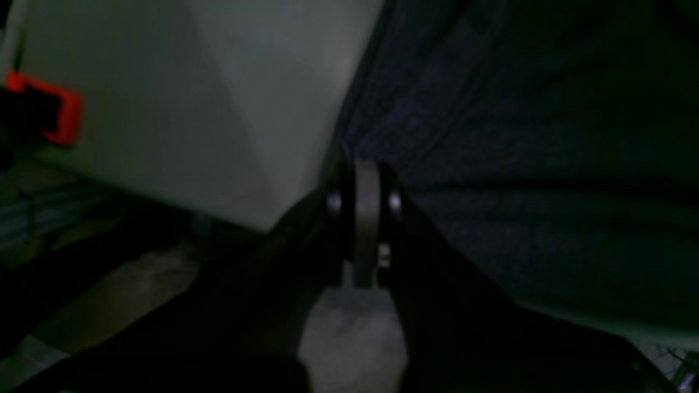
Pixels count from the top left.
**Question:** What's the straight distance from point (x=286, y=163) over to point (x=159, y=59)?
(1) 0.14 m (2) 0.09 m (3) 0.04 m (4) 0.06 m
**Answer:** 2

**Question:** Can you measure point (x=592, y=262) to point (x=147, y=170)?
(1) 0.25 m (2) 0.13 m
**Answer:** 1

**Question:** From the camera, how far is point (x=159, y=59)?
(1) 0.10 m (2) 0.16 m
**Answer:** 2

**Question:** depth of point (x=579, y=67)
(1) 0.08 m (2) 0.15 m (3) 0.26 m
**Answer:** 2

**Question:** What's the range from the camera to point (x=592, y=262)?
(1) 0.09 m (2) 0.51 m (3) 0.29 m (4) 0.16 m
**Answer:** 4

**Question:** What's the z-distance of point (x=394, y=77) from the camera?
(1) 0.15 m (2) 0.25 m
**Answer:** 1

